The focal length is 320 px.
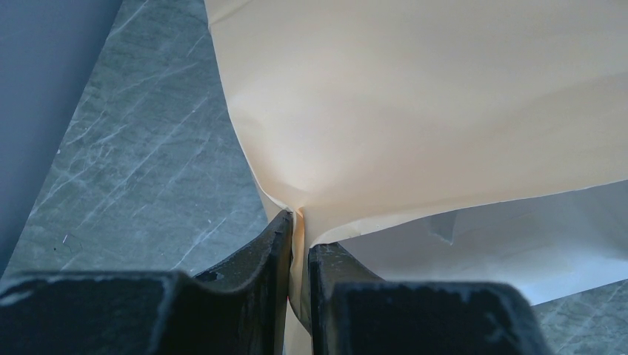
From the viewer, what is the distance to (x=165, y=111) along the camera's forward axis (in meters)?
0.34

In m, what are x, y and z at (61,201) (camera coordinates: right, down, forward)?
(-0.272, 0.024, 0.342)

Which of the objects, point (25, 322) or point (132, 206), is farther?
point (132, 206)

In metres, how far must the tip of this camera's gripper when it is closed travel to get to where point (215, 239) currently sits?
0.21

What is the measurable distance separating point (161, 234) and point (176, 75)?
6.77 inches

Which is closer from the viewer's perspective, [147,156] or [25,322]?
[25,322]

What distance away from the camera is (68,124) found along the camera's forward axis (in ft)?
1.14

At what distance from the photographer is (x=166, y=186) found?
0.34 m

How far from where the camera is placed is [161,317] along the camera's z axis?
0.03 metres

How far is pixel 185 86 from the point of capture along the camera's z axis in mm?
344

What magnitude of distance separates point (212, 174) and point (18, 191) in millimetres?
208

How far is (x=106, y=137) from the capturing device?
1.130 feet

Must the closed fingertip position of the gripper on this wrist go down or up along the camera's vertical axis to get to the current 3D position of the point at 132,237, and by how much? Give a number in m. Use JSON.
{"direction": "down", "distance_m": 0.044}

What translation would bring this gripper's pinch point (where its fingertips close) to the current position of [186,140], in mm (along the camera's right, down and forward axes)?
(-129, -60, 192)

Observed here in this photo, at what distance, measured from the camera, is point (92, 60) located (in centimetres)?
34.9

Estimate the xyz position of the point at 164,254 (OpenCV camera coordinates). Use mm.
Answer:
(-156, 79, 335)

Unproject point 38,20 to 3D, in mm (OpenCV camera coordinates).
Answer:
(-259, -151, 299)

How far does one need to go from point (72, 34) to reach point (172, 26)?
10.2cm

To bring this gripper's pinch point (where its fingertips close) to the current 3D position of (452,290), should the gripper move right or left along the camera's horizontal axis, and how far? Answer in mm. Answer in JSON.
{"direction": "right", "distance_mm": 21}

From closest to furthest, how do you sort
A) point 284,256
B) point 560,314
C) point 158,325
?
point 158,325 → point 284,256 → point 560,314

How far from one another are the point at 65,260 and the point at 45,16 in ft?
0.81

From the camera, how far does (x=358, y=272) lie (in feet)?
0.25

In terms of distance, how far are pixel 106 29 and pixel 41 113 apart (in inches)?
4.46

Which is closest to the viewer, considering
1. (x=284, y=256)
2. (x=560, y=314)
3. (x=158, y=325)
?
(x=158, y=325)

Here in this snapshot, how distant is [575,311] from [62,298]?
42.2 cm

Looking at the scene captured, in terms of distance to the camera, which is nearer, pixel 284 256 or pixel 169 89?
pixel 284 256

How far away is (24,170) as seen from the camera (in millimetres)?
335
